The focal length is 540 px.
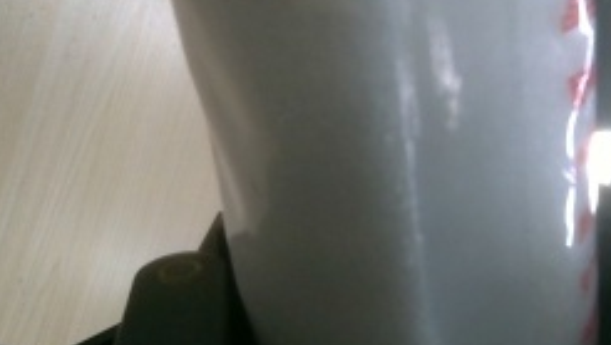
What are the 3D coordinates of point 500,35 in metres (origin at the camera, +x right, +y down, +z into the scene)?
(0.021, -0.014, 0.055)

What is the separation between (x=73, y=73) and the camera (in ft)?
0.852

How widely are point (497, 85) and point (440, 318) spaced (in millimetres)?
28

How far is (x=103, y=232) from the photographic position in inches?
14.33

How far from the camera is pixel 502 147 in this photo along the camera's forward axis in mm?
58

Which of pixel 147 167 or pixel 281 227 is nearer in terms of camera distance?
pixel 281 227

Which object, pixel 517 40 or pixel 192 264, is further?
pixel 192 264

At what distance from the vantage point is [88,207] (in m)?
0.328

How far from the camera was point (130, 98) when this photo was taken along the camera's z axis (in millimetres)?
324

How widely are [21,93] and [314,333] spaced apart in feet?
0.681

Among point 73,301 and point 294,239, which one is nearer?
point 294,239

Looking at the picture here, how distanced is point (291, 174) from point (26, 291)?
0.284m

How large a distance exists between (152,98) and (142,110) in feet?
0.037

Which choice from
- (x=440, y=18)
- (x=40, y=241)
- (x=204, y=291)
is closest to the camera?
(x=440, y=18)

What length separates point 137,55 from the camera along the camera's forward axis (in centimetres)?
31.4

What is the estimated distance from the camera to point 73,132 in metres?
0.280

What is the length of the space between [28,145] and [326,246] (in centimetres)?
22.5

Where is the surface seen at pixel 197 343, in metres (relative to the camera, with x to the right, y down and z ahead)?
(-0.012, 0.019, 0.064)

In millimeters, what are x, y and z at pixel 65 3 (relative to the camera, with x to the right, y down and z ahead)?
(-100, -71, 233)

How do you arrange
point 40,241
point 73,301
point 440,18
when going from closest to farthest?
1. point 440,18
2. point 40,241
3. point 73,301

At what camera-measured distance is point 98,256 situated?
0.370 metres

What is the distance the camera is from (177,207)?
1.620 feet
